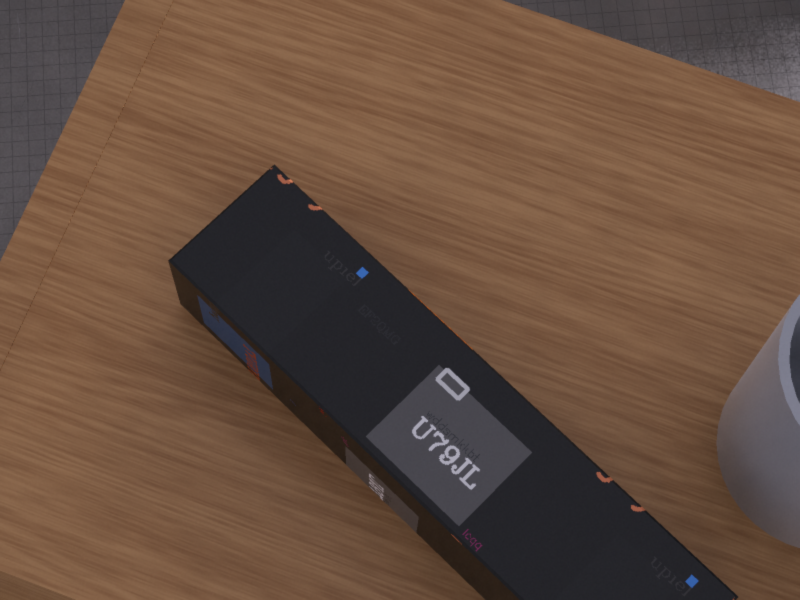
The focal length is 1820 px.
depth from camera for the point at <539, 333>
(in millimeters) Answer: 579 mm
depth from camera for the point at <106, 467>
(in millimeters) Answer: 561 mm
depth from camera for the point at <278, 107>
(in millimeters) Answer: 602 mm
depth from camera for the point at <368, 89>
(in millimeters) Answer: 605 mm
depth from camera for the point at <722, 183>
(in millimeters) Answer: 597 mm
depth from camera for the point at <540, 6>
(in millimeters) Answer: 1169 mm
